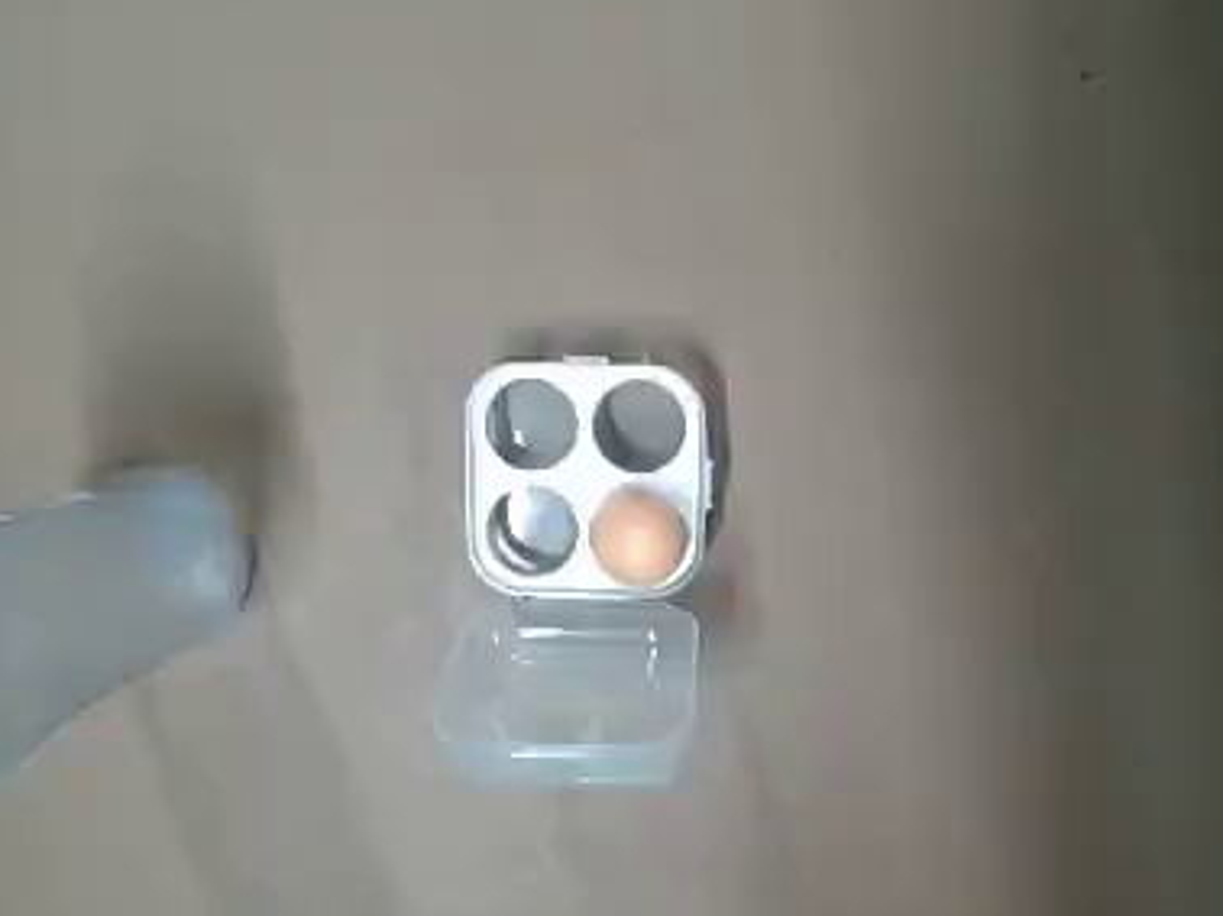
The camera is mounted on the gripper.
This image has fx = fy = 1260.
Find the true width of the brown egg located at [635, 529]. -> About 1.6in
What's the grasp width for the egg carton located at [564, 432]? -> About 4.2in
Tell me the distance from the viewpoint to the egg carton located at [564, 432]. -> About 22.0in
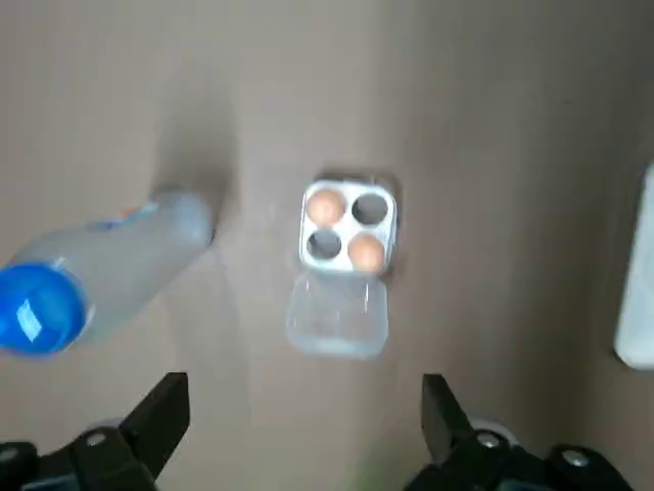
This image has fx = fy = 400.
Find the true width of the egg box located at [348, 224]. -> About 4.3in
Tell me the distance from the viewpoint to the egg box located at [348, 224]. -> About 17.7in
